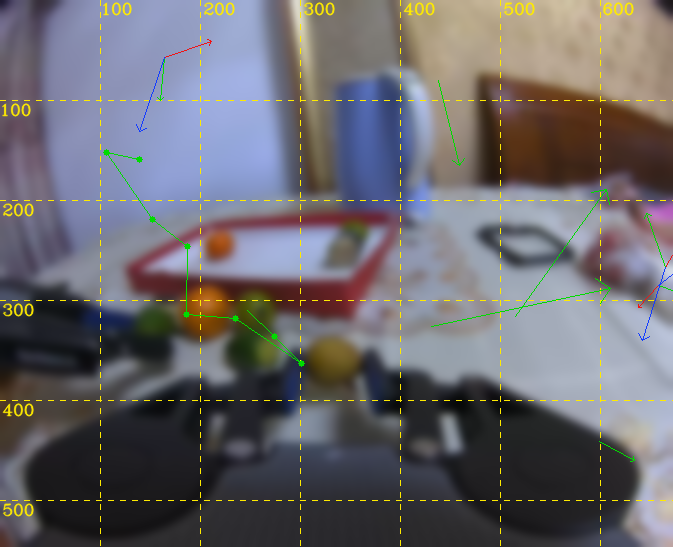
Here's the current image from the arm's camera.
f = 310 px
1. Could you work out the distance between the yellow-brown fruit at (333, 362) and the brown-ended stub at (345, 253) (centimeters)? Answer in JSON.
{"estimate_cm": 20.7}
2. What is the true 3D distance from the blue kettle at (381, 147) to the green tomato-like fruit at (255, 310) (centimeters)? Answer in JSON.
{"estimate_cm": 30.3}
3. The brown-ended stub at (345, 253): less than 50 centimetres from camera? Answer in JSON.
{"estimate": true}
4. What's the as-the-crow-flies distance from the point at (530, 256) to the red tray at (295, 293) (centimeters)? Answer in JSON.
{"estimate_cm": 24.4}
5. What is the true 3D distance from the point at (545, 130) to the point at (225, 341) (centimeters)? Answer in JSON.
{"estimate_cm": 119.5}
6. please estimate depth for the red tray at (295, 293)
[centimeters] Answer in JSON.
{"estimate_cm": 25.2}
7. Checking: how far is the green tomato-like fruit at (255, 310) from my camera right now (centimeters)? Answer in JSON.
{"estimate_cm": 23.5}
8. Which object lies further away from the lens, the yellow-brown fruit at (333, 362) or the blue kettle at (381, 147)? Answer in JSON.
{"estimate": "blue kettle"}
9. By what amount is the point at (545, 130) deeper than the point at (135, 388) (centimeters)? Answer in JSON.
{"estimate_cm": 64.6}
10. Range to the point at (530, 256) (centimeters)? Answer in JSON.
{"estimate_cm": 28.4}
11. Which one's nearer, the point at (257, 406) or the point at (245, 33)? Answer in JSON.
{"estimate": "point at (257, 406)"}
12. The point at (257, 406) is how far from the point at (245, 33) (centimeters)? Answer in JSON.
{"estimate_cm": 123.5}
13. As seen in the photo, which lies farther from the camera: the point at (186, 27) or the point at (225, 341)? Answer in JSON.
{"estimate": "point at (186, 27)"}
